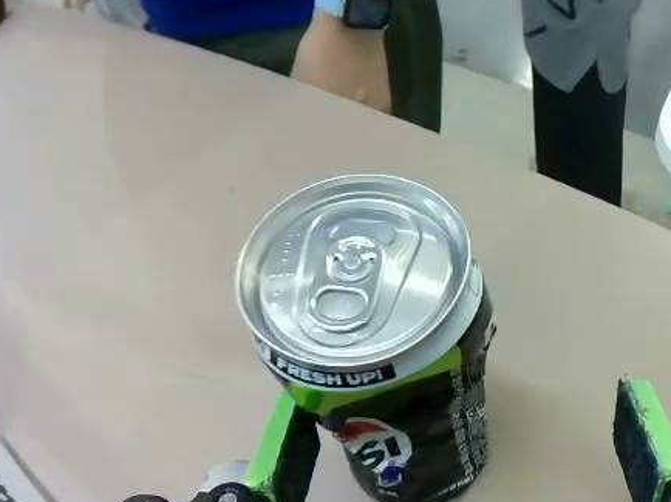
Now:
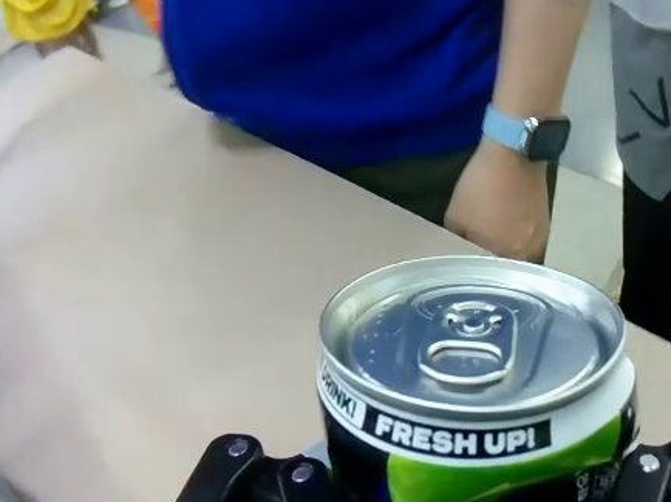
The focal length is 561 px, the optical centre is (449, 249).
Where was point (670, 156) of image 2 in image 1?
[577, 48]
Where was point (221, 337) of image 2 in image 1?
[137, 222]
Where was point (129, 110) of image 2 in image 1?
[36, 30]
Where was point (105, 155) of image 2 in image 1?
[15, 75]
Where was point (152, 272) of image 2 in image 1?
[66, 173]
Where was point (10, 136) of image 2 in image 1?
out of view
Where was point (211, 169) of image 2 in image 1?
[119, 70]
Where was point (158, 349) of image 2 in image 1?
[76, 244]
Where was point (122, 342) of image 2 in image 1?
[41, 243]
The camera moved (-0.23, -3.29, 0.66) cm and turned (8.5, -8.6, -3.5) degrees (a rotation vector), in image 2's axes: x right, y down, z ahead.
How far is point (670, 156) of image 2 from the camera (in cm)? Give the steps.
Match in image 1: (577, 48)
Lens distortion: too large to triangulate
Depth ≈ 81.7 cm
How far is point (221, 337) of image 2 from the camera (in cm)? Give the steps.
Match in image 1: (137, 222)
Lens distortion: too large to triangulate
Depth ≈ 31.7 cm
